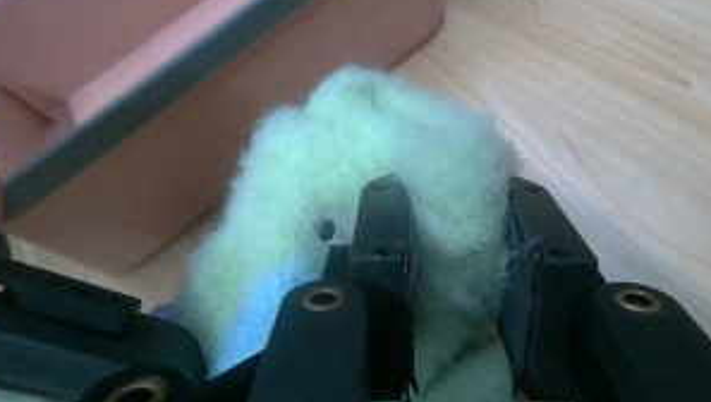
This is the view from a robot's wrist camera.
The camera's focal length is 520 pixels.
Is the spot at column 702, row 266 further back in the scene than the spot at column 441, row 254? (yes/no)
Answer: yes
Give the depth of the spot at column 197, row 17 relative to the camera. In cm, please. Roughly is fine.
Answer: approx. 39 cm
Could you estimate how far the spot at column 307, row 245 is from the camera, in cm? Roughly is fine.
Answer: approx. 10 cm
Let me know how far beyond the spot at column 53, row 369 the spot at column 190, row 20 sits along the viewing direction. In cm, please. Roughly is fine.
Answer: approx. 30 cm
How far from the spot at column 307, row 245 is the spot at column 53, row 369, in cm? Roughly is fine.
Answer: approx. 4 cm
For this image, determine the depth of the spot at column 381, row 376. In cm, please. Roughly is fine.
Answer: approx. 8 cm
